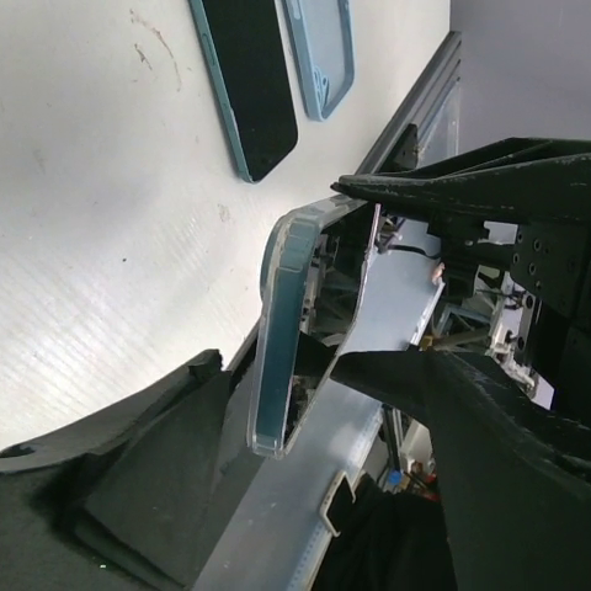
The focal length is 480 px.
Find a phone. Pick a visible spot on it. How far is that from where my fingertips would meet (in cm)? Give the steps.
Where the fingertips would meet: pixel (328, 358), depth ≈ 14.9 cm
Phone: pixel (336, 505), depth ≈ 80.6 cm
Ahead = object depth − fingertip depth = 80.6 − 14.9 = 65.7 cm
Right of the fingertips ≈ 1.5 cm
Down from the fingertips ≈ 32.6 cm
Straight-line distance = √(ahead² + right² + down²) = √(65.7² + 1.5² + 32.6²) = 73.4 cm
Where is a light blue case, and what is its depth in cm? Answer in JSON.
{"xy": [320, 24], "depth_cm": 37.5}
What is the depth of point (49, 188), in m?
0.225
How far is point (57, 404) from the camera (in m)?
0.262
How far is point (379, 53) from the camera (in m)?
0.498
